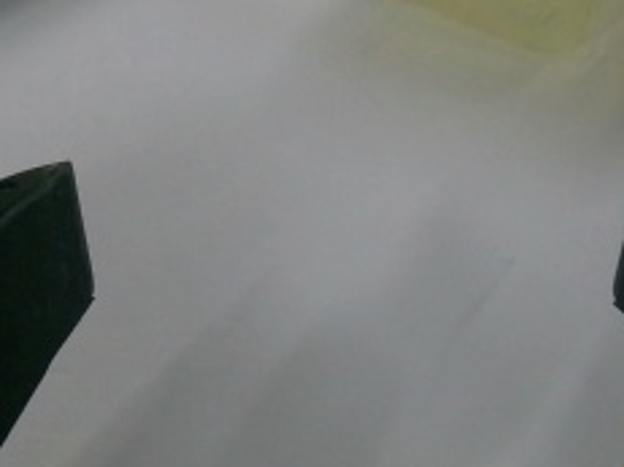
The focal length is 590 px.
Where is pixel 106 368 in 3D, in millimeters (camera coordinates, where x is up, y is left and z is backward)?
(-30, 46, -132)

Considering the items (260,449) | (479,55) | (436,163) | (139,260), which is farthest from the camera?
(479,55)

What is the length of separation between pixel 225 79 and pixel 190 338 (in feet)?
0.268

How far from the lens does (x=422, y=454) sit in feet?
0.415

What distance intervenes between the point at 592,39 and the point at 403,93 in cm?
7.4

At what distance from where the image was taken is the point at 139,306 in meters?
0.139

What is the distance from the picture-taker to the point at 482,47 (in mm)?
191

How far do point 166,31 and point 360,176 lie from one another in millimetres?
81

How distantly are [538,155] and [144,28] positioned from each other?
12.8 centimetres

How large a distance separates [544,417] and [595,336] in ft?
0.084

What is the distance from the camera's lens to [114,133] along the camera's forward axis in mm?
164

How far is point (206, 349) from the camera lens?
135 mm

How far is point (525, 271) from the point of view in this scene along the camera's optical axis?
5.92 inches

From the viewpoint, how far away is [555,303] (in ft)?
0.480

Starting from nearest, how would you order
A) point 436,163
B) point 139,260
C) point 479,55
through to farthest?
1. point 139,260
2. point 436,163
3. point 479,55

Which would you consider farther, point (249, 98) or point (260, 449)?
point (249, 98)

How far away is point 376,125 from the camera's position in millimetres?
171

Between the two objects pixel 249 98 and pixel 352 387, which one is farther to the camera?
pixel 249 98

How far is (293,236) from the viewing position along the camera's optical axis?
15.1 centimetres

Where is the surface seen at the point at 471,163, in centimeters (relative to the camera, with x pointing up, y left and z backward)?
(2.0, -4.5, -16.6)

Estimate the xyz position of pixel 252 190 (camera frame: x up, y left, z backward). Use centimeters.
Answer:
(1.2, 1.6, -15.7)

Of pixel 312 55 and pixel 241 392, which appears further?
pixel 312 55
